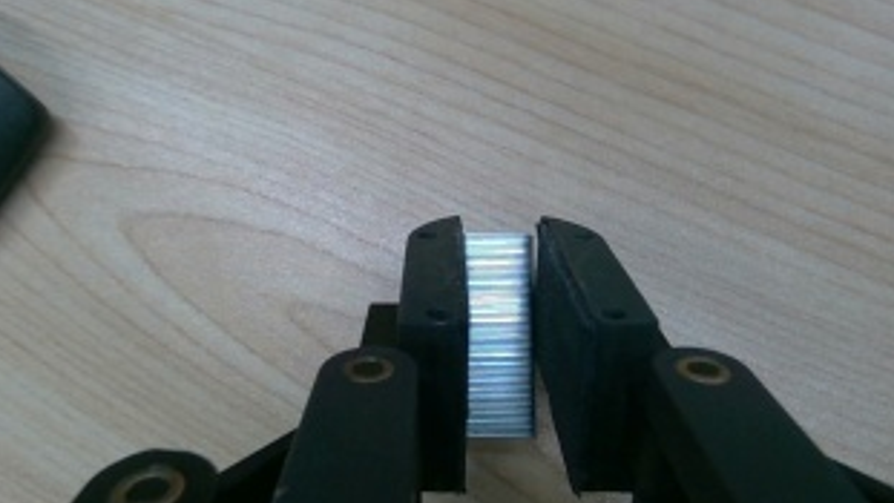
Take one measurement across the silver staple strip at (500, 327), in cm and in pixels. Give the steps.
Real span ≈ 3.1 cm
Opposite edges: (500, 234), (500, 435)
Apparent span = 435 − 234 = 201 px
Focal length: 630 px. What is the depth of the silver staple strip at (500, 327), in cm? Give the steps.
Depth = focal length × real span ÷ apparent span = 630 × 3.1 ÷ 201 = 9.7 cm
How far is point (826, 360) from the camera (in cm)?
11.5
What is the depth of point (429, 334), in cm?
7.4
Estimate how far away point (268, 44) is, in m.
0.138
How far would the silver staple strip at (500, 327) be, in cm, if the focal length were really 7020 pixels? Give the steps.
Depth = focal length × real span ÷ apparent span = 7020 × 3.1 ÷ 201 = 108.3 cm
